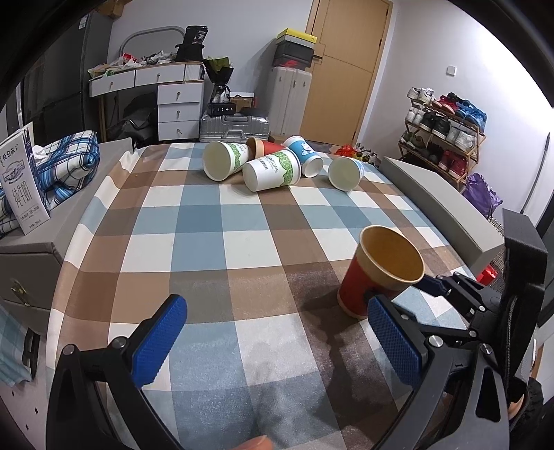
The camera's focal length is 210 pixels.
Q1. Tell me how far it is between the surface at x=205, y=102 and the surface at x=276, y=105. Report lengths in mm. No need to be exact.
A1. That's roughly 624 mm.

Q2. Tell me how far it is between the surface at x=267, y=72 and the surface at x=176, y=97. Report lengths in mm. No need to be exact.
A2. That's roughly 907 mm.

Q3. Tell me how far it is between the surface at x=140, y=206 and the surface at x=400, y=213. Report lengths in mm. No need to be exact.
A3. That's roughly 497 mm.

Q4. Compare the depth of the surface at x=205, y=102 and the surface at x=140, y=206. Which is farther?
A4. The surface at x=205, y=102 sits farther back.

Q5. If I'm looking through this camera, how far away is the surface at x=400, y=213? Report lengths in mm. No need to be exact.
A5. Maybe 411 mm.

